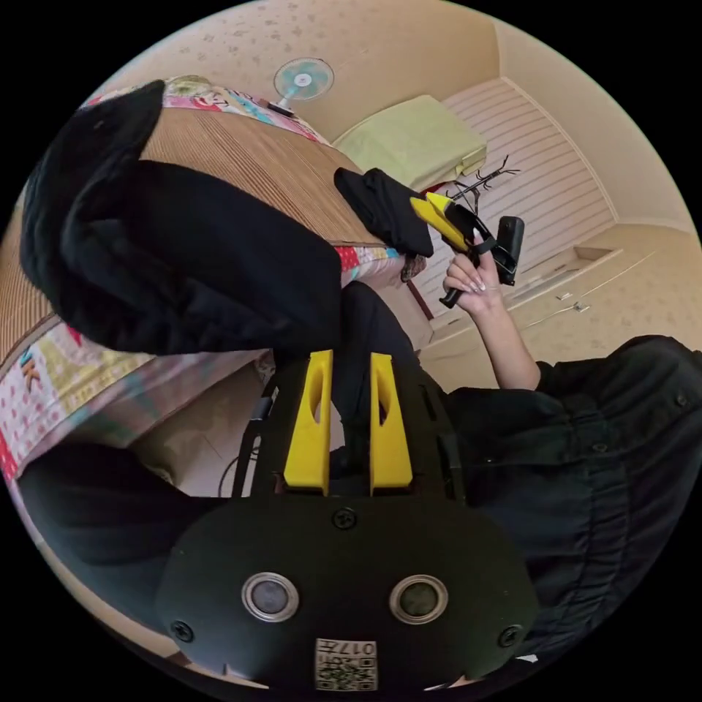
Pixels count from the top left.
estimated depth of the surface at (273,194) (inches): 12.6
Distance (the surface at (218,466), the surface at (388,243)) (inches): 39.8
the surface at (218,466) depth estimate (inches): 23.7
